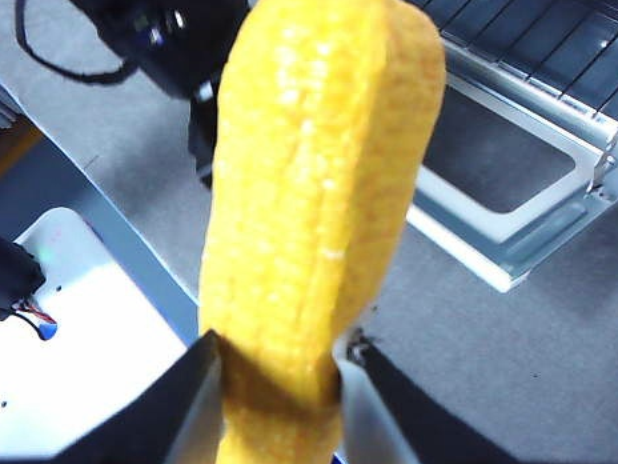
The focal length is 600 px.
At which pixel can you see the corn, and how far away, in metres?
(317, 192), 0.101 metres

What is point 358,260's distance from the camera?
4.29 inches

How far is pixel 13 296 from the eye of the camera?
1.693ft

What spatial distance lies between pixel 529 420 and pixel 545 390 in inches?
0.88

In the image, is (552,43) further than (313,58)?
Yes

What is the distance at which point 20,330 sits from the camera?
52.6 centimetres

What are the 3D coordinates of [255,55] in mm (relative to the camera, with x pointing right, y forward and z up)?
(-9, 99, 29)

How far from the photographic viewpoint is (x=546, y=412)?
39.0 cm

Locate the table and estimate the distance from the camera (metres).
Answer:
(594, 354), 0.395 metres

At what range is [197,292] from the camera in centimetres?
49.4

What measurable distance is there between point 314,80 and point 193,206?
1.468ft

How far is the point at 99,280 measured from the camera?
52.7 cm

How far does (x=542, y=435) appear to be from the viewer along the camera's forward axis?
1.265ft

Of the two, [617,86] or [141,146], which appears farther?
[141,146]

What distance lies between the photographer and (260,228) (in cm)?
10.8

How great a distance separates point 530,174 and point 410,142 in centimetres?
38.0

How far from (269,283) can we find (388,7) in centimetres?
5.2

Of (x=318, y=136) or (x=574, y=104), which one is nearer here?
(x=318, y=136)

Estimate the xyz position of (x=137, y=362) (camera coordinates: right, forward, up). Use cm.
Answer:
(-13.9, 48.5, -10.6)
